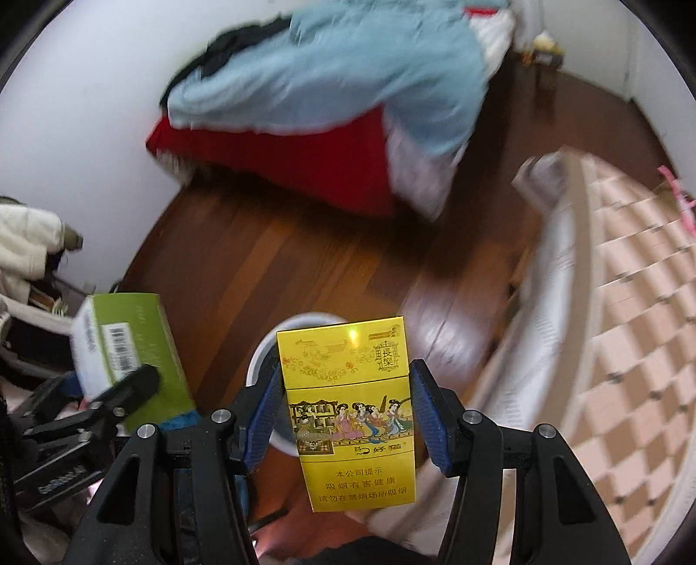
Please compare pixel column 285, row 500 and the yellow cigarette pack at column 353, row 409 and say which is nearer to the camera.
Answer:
yellow cigarette pack at column 353, row 409
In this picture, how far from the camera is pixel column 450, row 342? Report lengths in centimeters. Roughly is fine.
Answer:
66
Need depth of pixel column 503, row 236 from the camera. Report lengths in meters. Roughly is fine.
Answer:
0.72
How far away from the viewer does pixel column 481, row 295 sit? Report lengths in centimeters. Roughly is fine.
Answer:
68
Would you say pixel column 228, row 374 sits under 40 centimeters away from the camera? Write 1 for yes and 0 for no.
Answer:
0
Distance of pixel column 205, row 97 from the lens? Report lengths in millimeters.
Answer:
619
